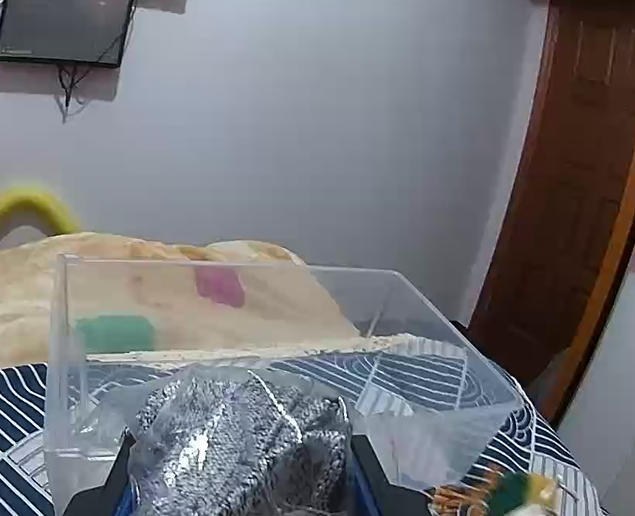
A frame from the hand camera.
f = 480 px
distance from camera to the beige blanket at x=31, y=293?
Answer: approx. 2.0 ft
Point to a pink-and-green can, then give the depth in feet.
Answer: pink-and-green can not visible
